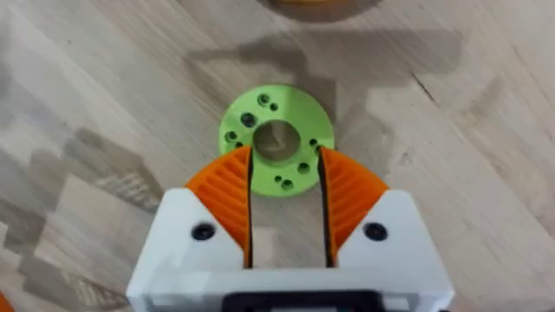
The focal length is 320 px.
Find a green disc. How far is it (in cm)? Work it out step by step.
Pixel: (272, 102)
Opposite edges: (241, 95), (316, 182)
Span in the image = √((316 − 241)² + (182 − 95)²) = 115 px
Actual span ≈ 8.8 cm
Distance = focal length × actual span ÷ span in the image = 320 × 8.8 ÷ 115 = 24.5 cm
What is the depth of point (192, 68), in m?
0.246
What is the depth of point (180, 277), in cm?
10.9
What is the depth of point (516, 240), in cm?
27.9
